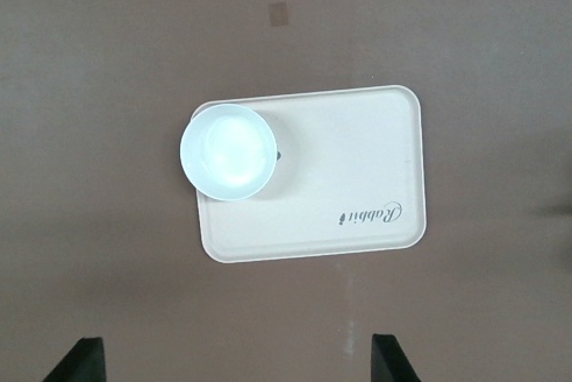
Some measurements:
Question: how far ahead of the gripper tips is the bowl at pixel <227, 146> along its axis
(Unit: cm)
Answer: Approximately 43.0 centimeters.

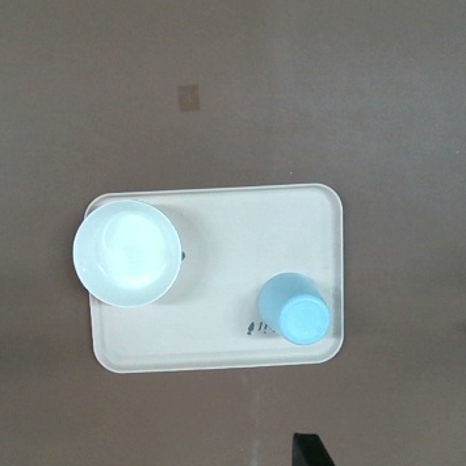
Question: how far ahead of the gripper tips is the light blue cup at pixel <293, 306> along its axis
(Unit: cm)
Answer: Approximately 35.7 centimeters.

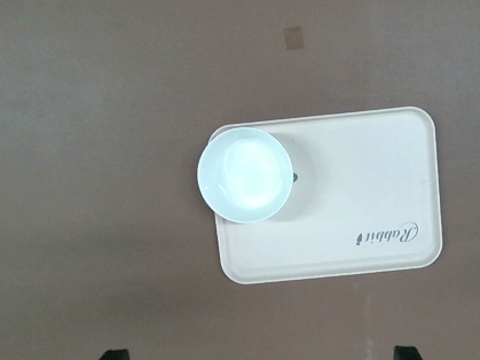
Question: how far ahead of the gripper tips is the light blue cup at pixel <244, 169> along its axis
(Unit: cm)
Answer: Approximately 42.8 centimeters.

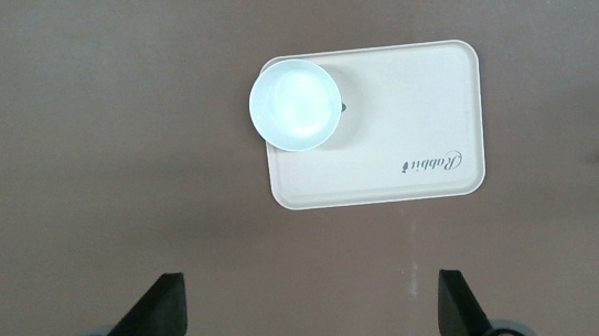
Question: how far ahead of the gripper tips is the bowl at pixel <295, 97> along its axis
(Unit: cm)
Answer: Approximately 42.7 centimeters.

